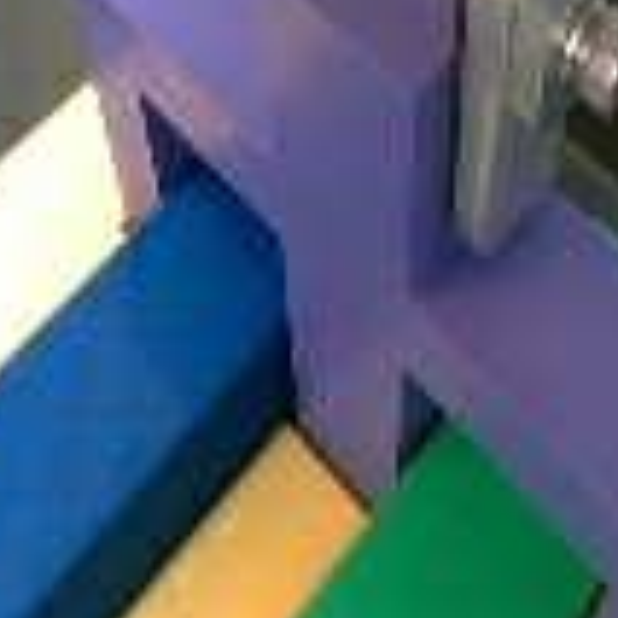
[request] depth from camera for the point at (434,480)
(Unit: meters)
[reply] That's 0.171 meters.
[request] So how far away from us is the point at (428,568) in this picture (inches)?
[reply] The camera is 6.5 inches from the point at (428,568).
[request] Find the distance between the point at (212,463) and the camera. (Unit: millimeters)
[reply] It's about 193 millimeters away.
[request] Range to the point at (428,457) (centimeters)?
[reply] Roughly 17.3 centimeters from the viewpoint.
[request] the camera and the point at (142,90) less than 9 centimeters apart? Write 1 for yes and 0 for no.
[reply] 0
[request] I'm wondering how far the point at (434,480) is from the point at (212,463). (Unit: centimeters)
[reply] Around 4.9 centimeters, point to point.
